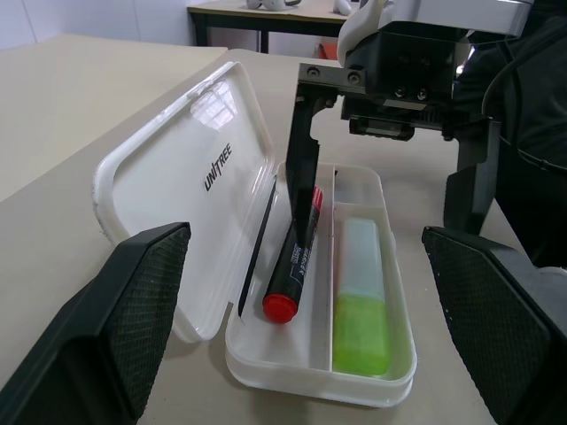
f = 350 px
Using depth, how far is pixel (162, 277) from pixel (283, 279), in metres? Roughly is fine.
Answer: 0.11 m.
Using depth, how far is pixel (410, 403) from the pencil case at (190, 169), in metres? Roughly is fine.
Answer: 0.15 m.
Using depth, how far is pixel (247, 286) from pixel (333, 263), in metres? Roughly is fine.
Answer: 0.06 m.
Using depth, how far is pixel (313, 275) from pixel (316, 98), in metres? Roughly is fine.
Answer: 0.10 m.
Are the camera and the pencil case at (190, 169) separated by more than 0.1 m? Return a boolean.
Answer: True
